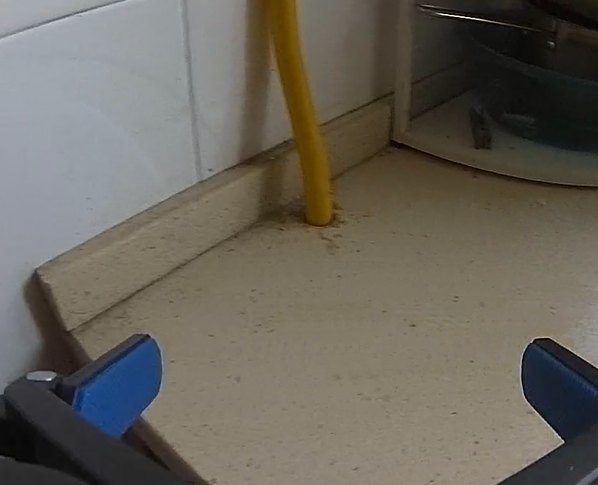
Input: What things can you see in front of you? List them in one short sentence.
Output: I see a beige speckled countertop, a yellow hose or pipe, white wall tiles, a white corner shelf holding some kitchenware, and my blue-tipped gripper fingers.
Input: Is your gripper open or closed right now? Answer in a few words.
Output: It is open.
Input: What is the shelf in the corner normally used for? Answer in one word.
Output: Storage
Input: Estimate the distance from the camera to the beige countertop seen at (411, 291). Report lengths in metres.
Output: 0.312 m
